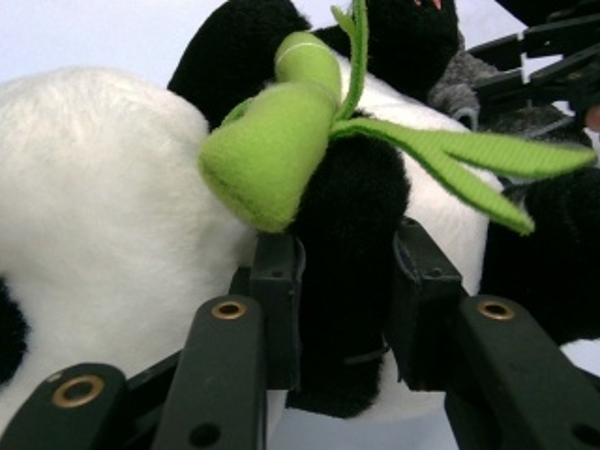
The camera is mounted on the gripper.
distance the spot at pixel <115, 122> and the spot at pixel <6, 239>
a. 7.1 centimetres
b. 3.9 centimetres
b
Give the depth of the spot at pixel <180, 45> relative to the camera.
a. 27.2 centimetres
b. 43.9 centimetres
a
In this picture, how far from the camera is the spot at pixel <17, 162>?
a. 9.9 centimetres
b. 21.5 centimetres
a
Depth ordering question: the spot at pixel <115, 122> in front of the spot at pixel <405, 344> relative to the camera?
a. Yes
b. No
b
